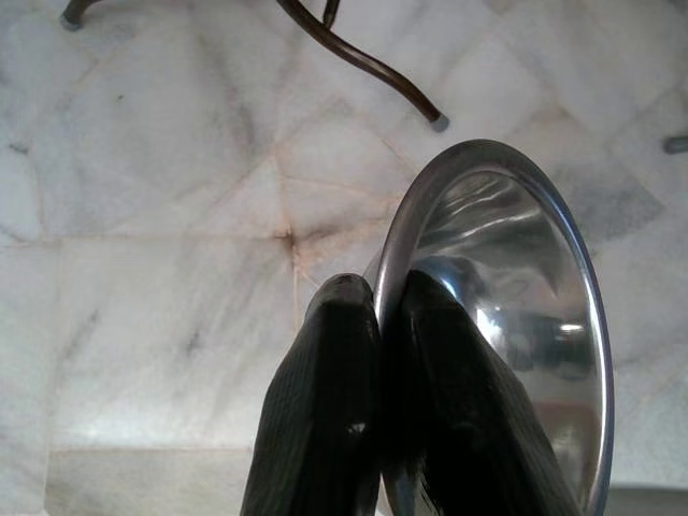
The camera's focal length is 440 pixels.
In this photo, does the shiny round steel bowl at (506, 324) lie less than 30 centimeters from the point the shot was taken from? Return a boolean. True
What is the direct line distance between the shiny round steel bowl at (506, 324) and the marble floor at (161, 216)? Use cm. Roughly 64.2 centimeters.
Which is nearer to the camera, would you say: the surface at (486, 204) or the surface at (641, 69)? The surface at (486, 204).
